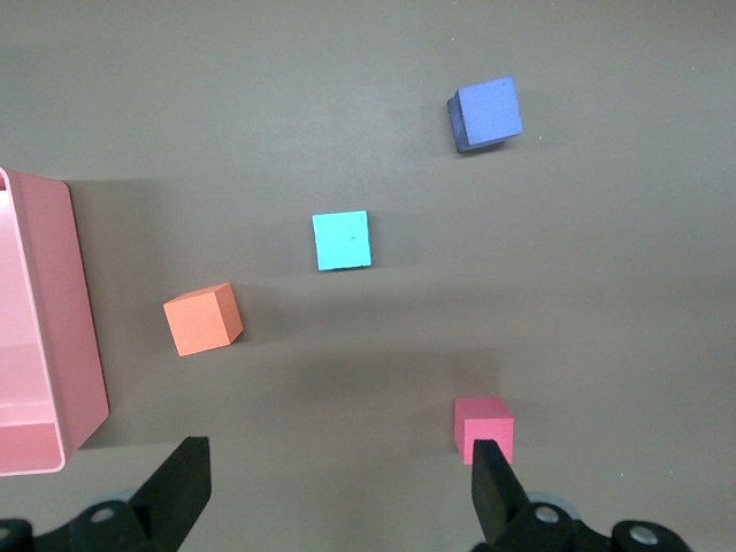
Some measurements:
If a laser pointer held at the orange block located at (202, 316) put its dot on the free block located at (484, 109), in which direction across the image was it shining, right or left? Right
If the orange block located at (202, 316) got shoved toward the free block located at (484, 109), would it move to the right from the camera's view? Yes
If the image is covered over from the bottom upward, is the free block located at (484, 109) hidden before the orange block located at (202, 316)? No
